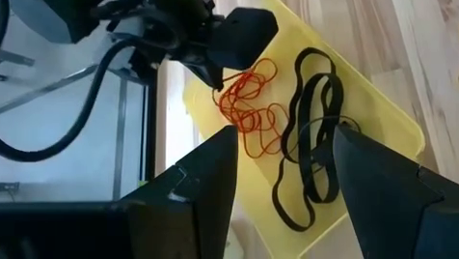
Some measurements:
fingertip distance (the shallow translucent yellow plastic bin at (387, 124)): 26 centimeters
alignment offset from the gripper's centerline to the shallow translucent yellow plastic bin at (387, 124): right: 12 centimeters; down: 10 centimeters
